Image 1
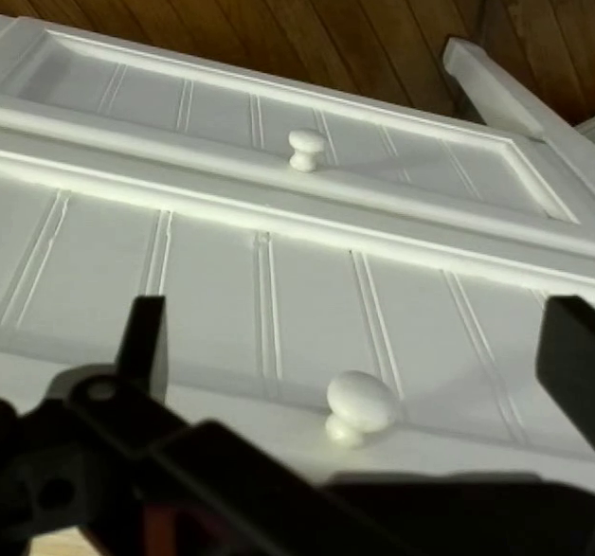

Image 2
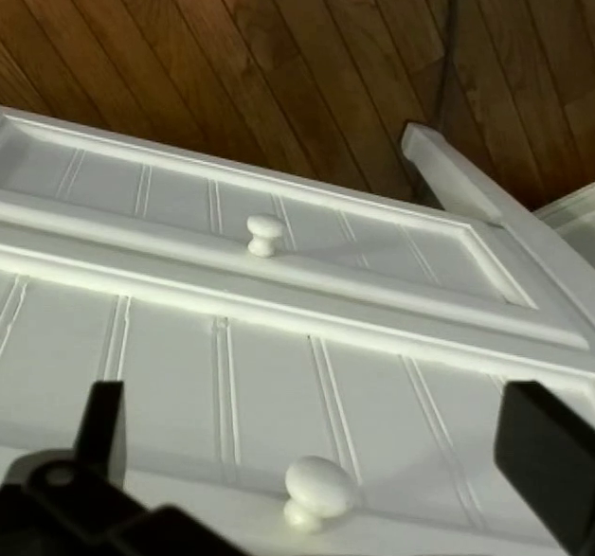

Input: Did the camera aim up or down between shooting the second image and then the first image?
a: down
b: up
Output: a
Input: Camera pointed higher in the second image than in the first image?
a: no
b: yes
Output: b
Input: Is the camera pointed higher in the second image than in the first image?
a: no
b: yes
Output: b
